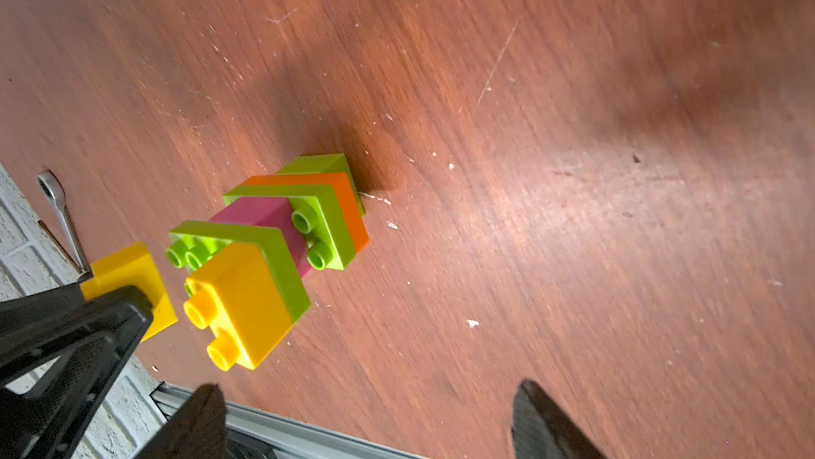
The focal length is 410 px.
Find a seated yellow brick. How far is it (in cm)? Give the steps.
Location: (235, 302)
Opposite edges: (211, 258), (264, 356)
Apparent size = sqrt((264 - 211)**2 + (356 - 258)**2) = 111 px
True size ~ 3.4 cm
Distance = focal length * true size / apparent size = 410 * 3.4 / 111 = 12.6 cm
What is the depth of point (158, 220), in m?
0.344
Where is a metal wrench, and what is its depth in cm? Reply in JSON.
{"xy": [53, 191], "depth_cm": 46.8}
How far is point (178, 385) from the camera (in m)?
0.587
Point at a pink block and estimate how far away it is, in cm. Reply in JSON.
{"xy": [251, 211], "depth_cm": 15.5}
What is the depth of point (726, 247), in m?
0.114
